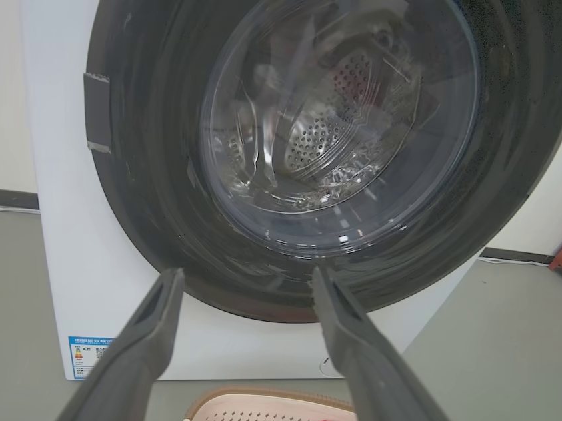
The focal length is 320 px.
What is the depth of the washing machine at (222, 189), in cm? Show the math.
Real span ≈ 55.0 cm
Opposite edges: (39, 189), (531, 189)
Apparent span = 531 - 39 = 492 px
Distance from the camera = focal length × real span / apparent span = 320 × 55.0 / 492 = 35.8 cm
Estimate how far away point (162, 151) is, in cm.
31.0
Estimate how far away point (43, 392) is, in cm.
50.5
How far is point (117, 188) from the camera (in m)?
0.308
